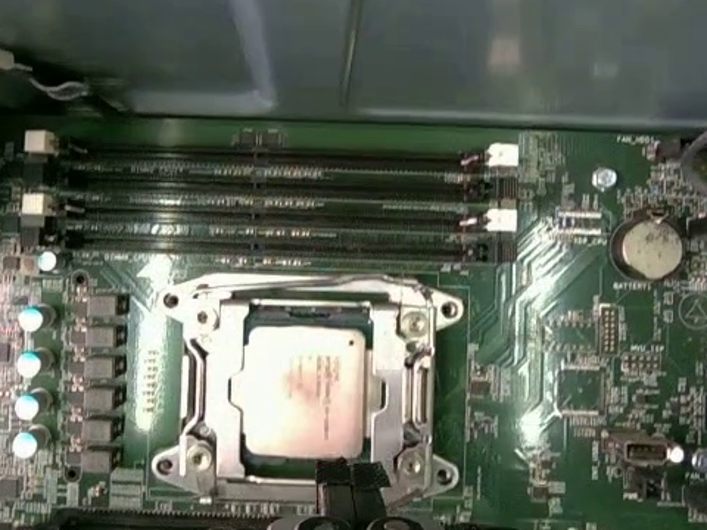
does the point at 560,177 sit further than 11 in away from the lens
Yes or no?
no
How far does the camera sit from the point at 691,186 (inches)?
8.1
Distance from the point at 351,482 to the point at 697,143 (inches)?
5.7
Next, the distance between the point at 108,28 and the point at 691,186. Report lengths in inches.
7.6
